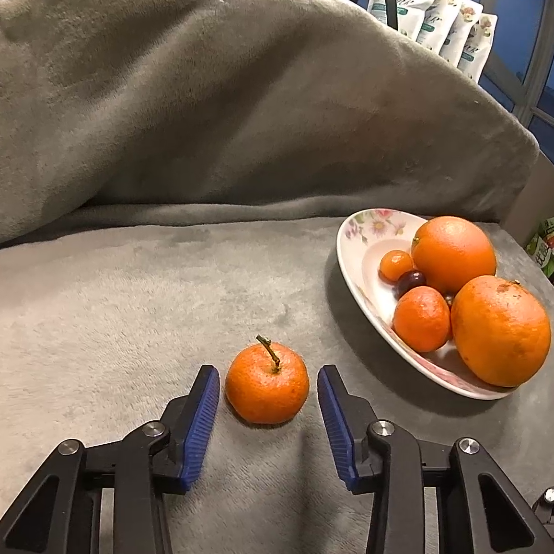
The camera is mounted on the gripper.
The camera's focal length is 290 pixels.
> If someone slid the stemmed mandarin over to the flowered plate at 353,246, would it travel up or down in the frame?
up
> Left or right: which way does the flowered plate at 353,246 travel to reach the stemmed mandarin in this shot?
left
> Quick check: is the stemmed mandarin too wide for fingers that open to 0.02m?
yes
